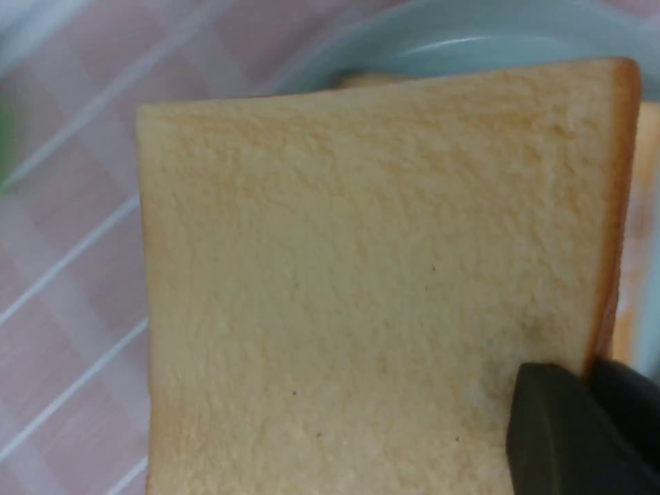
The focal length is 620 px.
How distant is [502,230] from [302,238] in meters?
0.039

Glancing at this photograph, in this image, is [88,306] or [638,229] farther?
[88,306]

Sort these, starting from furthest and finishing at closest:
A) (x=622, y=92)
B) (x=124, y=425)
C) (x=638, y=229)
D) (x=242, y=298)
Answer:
1. (x=124, y=425)
2. (x=638, y=229)
3. (x=242, y=298)
4. (x=622, y=92)

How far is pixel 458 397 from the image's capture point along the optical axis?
11.6cm

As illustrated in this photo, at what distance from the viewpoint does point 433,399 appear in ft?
0.385

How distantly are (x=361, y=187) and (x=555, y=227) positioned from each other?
0.121 ft

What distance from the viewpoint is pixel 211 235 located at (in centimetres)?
13.3

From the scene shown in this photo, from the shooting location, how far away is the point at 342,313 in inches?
4.87

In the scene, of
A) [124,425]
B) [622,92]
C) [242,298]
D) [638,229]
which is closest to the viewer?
[622,92]

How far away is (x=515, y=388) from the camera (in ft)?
0.375

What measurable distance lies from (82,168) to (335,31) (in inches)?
4.69

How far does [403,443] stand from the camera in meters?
0.119

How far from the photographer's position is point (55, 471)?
249 millimetres

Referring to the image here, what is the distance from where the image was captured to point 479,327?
115 mm

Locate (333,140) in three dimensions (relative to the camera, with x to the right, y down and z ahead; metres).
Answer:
(0.001, -0.021, 0.125)

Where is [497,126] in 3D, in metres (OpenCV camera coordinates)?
(0.031, -0.022, 0.115)

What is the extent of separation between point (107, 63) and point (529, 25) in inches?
6.72

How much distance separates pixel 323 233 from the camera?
0.125 m

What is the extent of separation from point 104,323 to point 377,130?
0.174 m

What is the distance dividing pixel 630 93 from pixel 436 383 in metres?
0.063

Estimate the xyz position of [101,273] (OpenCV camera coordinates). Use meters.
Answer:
(-0.094, 0.011, 0.255)

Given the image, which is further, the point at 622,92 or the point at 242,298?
the point at 242,298

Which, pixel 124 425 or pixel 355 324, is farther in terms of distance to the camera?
pixel 124 425
